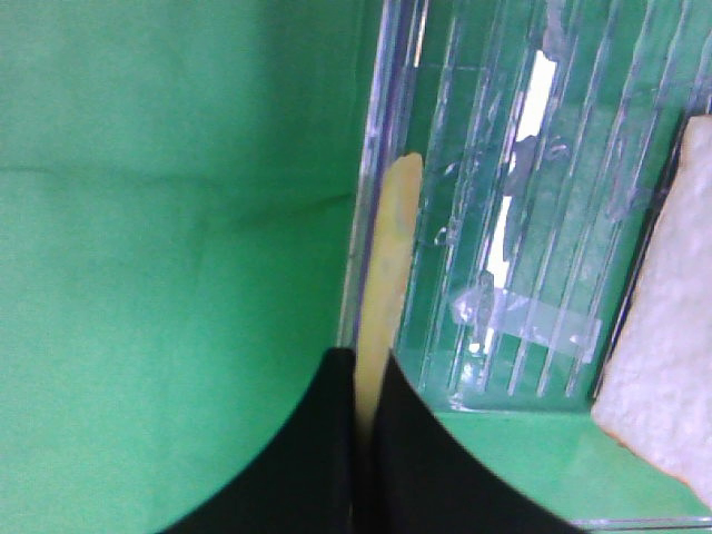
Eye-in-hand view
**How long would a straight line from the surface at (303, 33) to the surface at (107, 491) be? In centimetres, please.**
15.9 centimetres

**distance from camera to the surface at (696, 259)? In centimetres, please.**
15.9 centimetres

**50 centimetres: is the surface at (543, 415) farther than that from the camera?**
nope

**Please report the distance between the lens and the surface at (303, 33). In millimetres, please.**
146 millimetres

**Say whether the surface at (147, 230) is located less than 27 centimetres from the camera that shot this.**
yep

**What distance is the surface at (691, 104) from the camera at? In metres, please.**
0.168 metres

